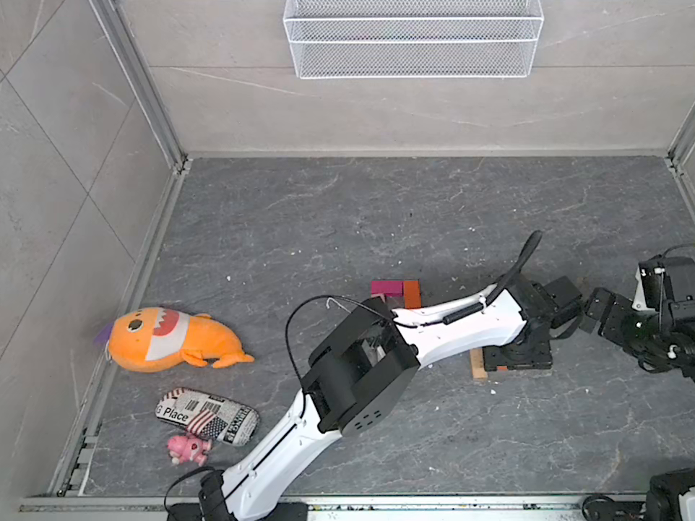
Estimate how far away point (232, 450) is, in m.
0.82
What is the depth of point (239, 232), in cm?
109.5
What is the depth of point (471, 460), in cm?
81.5
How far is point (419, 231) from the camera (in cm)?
109.6
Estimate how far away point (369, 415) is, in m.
0.54
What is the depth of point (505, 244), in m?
1.07
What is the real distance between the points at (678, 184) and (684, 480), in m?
0.72
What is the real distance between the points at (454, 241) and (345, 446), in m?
0.44
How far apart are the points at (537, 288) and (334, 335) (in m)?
0.32
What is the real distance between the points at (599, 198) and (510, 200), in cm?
19.8
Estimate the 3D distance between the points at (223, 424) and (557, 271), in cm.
65.8
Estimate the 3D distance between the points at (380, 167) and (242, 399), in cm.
57.1
